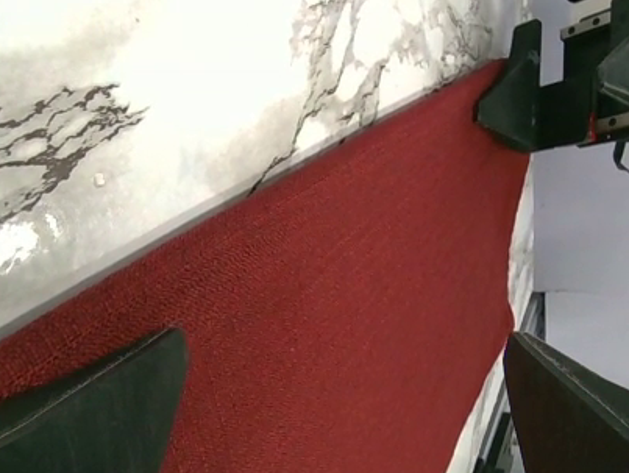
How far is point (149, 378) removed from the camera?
5.43 inches

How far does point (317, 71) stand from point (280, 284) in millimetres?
76

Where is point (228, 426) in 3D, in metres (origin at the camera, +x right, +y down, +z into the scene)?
(-0.025, 0.056, 0.177)

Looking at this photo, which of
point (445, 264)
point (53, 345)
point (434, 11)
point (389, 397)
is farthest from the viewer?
point (445, 264)

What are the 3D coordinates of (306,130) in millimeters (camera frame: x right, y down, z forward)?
(-2, -36, 212)

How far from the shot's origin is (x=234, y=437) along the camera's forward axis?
180 millimetres

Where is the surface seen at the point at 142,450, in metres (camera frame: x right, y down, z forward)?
(-0.037, 0.047, 0.134)

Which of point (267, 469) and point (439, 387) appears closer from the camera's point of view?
point (267, 469)

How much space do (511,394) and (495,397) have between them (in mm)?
459

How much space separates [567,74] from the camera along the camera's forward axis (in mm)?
458

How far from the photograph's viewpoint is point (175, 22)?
152 mm

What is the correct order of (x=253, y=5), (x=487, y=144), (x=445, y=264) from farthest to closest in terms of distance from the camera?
1. (x=487, y=144)
2. (x=445, y=264)
3. (x=253, y=5)

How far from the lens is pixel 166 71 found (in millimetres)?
150

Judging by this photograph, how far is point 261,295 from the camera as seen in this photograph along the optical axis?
0.618 ft

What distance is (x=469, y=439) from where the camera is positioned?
47.2 cm

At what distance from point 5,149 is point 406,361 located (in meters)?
0.24

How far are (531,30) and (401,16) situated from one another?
22.1cm

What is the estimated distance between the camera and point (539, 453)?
0.12m

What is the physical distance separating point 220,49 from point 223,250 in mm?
54

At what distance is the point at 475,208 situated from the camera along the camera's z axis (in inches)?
16.76

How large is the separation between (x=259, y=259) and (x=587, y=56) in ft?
1.22

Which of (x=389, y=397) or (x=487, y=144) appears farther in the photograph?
(x=487, y=144)

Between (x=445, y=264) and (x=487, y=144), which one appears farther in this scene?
(x=487, y=144)
